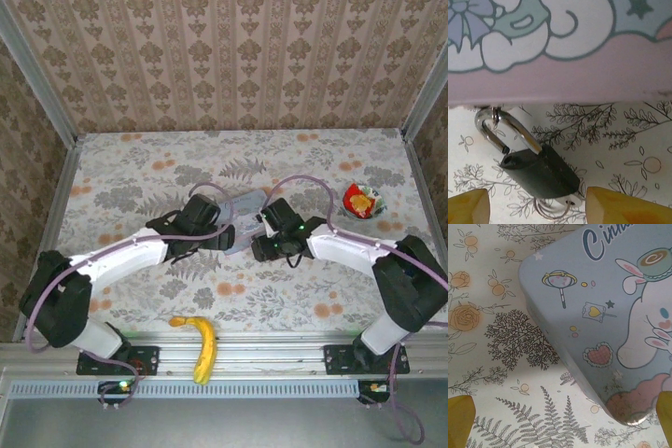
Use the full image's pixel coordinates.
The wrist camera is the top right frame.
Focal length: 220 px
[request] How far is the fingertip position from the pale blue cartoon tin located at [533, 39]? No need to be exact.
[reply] The gap between the jaw tips and the pale blue cartoon tin located at [533, 39] is about 7cm.
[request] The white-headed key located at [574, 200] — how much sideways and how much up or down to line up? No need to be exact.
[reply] The sideways and vertical offset from the gripper's axis to the white-headed key located at [574, 200] is 2cm right and 3cm down.
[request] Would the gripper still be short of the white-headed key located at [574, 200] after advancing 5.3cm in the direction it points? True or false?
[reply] False.
